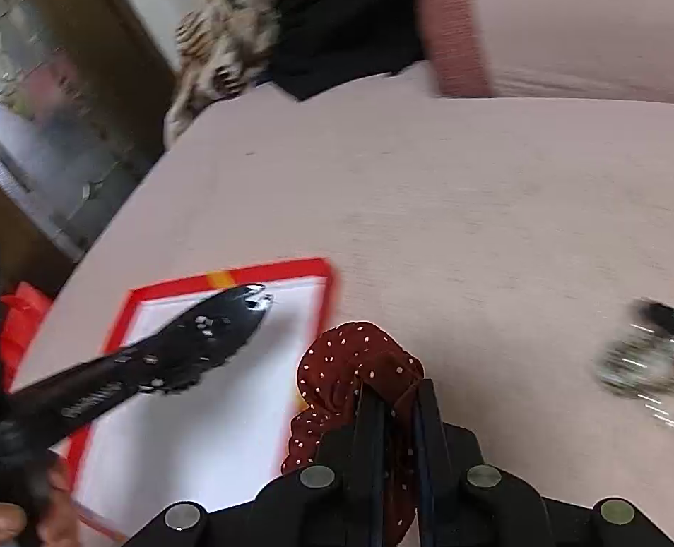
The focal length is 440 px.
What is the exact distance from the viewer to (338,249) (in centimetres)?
40.7

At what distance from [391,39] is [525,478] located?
0.61m

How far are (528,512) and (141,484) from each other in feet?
1.13

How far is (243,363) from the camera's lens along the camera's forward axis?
35.0cm

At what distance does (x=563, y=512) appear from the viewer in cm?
6.4

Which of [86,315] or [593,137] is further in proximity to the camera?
[86,315]

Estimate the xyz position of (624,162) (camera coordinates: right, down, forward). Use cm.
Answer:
(25.9, -10.4, 32.4)

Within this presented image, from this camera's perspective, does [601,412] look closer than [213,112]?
Yes

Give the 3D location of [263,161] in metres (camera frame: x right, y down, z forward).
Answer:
(-0.105, -0.156, 0.590)

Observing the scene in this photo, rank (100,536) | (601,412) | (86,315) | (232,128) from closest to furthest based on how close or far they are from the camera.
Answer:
(601,412) → (100,536) → (86,315) → (232,128)

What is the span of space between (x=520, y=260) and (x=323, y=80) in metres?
0.47

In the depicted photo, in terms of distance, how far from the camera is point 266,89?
0.75m

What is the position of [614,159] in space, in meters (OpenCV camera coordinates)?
(0.252, -0.108, 0.332)

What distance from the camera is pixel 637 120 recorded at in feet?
1.17

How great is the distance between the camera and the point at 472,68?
49.9cm

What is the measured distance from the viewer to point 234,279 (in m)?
0.41

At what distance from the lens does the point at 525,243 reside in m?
0.32

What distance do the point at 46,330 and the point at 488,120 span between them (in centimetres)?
72.0

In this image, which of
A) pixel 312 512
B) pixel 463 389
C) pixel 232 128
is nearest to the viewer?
pixel 312 512

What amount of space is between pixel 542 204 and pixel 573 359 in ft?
0.49

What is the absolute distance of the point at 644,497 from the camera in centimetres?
17.0

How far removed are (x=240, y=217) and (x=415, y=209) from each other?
22.6 cm

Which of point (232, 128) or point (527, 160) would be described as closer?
point (527, 160)
